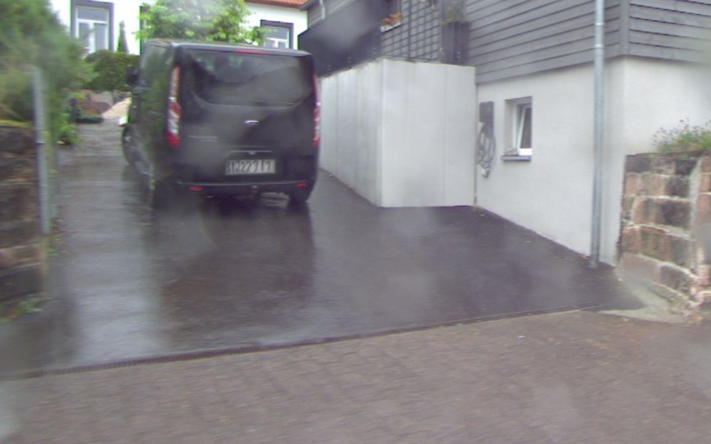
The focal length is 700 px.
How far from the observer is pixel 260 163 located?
859cm

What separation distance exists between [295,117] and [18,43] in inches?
117

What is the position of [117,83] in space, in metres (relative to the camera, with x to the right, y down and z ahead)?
(-6.22, -3.59, 19.86)

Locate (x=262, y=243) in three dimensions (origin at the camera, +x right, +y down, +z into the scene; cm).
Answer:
(-104, 22, 848)

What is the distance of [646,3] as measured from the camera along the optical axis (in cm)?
671

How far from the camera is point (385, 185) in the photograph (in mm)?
9584

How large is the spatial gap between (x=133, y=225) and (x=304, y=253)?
1.93 m

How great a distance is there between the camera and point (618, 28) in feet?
22.0

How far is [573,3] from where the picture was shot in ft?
24.5

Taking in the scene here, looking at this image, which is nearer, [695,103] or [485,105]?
[695,103]

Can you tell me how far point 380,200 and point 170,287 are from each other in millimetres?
2823

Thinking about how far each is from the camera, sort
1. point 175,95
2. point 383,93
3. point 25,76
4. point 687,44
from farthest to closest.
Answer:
point 383,93 → point 175,95 → point 687,44 → point 25,76

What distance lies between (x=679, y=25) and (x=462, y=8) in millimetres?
3673

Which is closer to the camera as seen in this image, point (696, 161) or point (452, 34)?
point (696, 161)

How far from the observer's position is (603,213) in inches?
281

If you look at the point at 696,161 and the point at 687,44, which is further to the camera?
the point at 687,44

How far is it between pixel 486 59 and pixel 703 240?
462 cm

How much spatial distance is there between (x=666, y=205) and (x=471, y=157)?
417 centimetres

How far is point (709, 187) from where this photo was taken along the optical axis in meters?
5.54

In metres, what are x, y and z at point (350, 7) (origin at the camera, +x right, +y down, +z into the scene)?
(-0.06, -3.07, 10.38)

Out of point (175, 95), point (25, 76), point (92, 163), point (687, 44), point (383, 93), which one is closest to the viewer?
point (25, 76)

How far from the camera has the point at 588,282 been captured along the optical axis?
23.0 ft

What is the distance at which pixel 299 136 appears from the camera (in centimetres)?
867
